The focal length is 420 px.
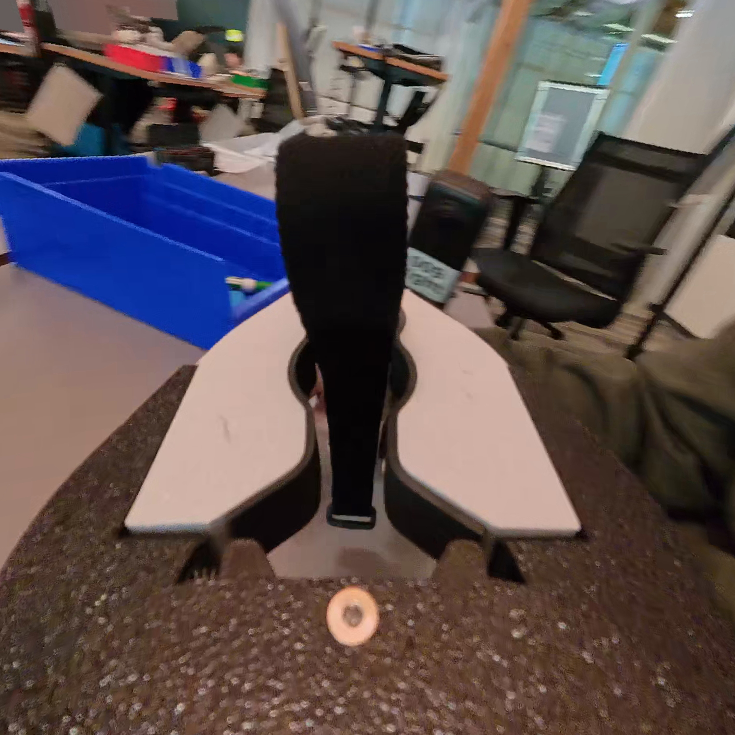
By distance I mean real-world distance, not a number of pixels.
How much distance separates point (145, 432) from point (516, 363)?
0.361 metres

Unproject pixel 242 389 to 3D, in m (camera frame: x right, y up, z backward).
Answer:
(-0.026, -0.004, -0.087)

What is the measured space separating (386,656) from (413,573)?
24.5cm

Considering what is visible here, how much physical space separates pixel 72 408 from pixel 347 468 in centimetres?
27.1

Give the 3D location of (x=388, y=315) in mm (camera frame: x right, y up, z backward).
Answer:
(4, 11, -87)

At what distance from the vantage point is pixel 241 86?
4.496 metres

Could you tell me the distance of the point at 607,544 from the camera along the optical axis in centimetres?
6.4

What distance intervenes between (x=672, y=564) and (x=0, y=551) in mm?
288

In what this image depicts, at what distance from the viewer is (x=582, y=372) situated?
0.381 metres

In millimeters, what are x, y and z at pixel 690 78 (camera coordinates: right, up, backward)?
(2481, 2237, -3103)

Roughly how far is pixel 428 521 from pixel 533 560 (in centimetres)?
1.7

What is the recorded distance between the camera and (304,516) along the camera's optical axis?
76 mm

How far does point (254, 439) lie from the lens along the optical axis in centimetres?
7.7

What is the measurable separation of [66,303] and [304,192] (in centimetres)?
44.1

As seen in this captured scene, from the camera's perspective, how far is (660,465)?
369mm

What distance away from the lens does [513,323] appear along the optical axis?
1.742 m

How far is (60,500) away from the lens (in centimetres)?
6.7

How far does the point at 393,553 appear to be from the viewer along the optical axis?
0.920 feet
